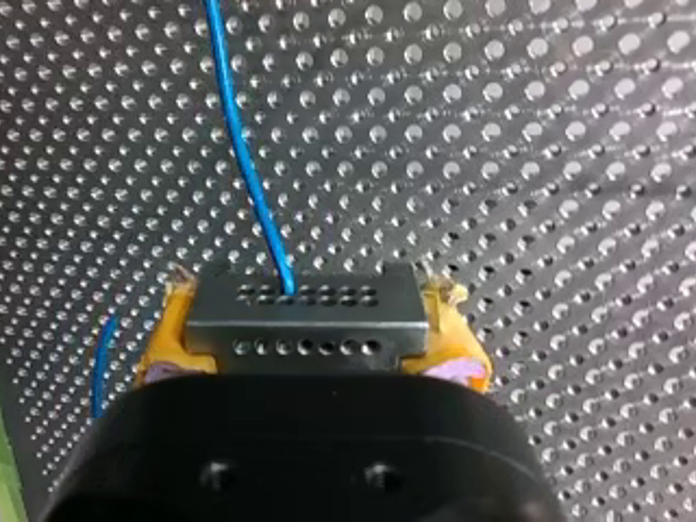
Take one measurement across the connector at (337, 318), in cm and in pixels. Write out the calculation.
Real size ≈ 4.2 cm
Edges: (185, 320), (424, 317)
Size in the image = √((424 − 185)² + (320 − 317)²) = 239 px
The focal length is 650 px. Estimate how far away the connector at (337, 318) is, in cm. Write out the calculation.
Depth = focal length × real size / size in the image = 650 × 4.2 / 239 = 11.4 cm
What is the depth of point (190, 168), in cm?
41.3
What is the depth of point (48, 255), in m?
0.49
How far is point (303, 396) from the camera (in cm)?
8.6
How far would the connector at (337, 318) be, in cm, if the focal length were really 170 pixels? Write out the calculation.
Depth = focal length × real size / size in the image = 170 × 4.2 / 239 = 3.0 cm
